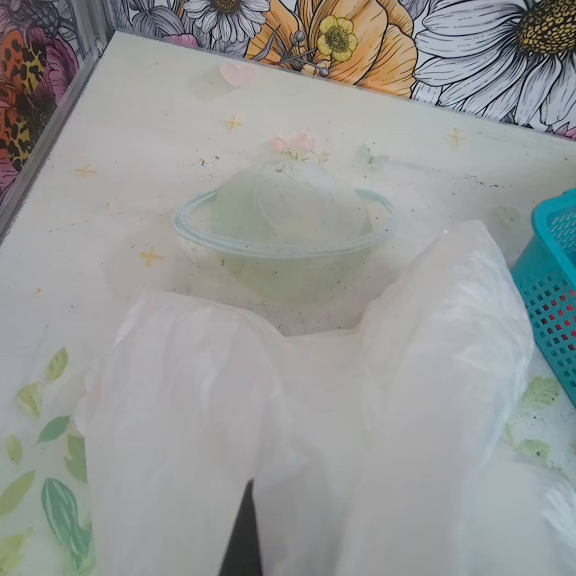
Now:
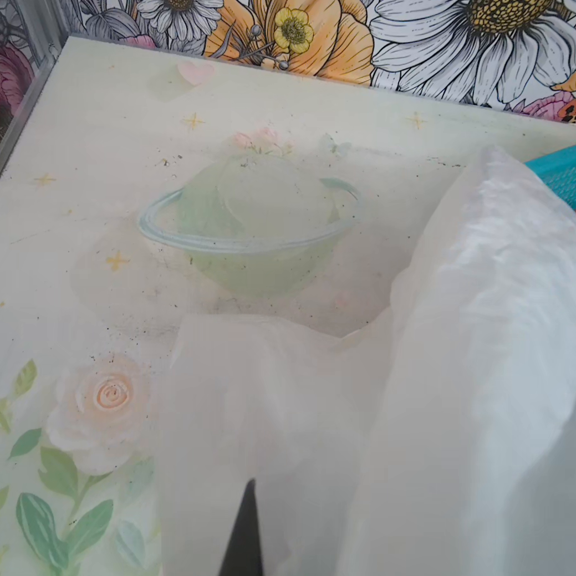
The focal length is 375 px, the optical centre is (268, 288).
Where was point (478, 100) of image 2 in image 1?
[520, 120]
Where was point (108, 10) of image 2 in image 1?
[156, 8]
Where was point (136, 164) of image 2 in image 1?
[174, 162]
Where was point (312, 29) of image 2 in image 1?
[356, 38]
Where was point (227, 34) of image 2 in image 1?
[270, 38]
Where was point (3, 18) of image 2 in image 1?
[55, 10]
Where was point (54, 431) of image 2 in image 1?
[81, 419]
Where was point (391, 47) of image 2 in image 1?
[435, 61]
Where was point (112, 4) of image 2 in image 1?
[160, 2]
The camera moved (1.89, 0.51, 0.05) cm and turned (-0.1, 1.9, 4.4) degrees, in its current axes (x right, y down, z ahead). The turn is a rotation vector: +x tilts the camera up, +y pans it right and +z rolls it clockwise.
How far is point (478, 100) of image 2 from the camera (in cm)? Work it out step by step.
In image 1: (520, 120)
Lens distortion: small, but non-square pixels can throw off triangulation
Depth: about 61.7 cm
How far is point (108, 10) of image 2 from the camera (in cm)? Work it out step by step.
In image 1: (156, 8)
Lens distortion: small, but non-square pixels can throw off triangulation
Depth: about 54.8 cm
